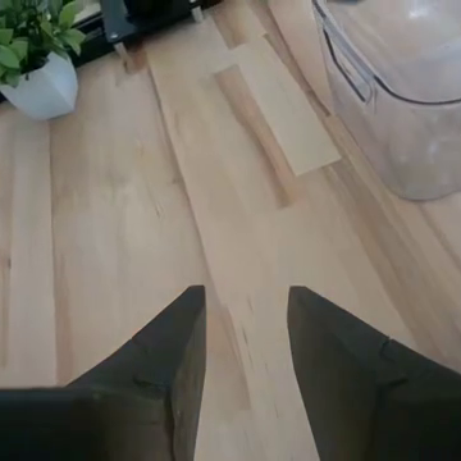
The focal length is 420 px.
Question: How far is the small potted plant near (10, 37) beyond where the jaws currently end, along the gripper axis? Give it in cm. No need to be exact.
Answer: around 32 cm

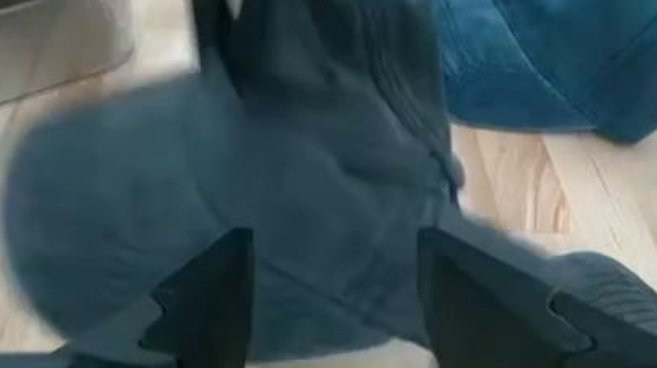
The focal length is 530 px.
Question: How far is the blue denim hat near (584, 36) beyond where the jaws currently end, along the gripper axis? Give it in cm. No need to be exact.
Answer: around 23 cm

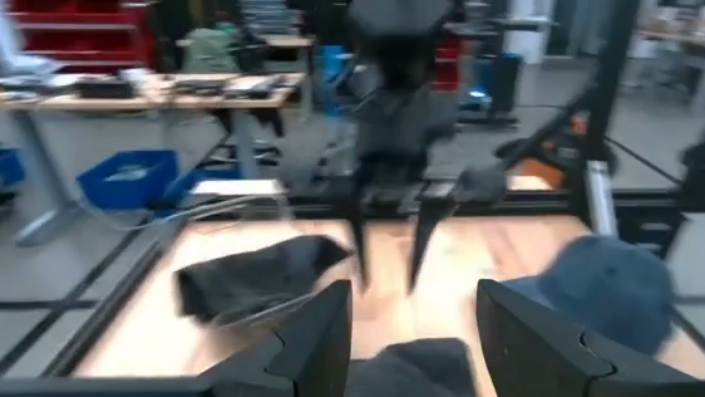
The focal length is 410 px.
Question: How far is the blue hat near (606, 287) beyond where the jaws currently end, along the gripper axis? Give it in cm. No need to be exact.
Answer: around 30 cm

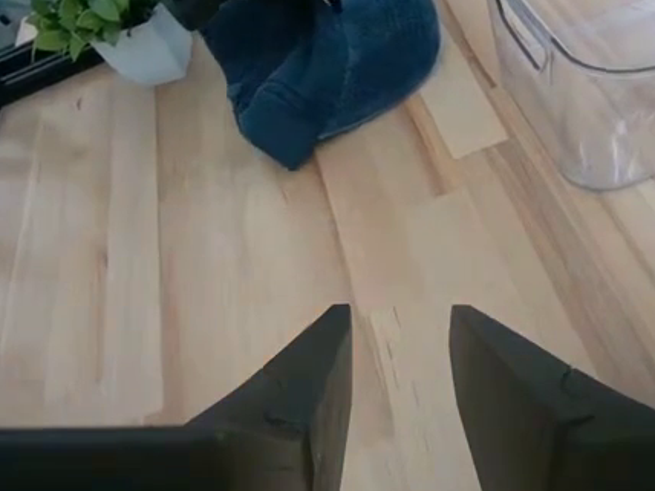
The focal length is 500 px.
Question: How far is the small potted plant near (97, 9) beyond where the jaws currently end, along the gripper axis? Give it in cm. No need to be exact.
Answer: around 31 cm

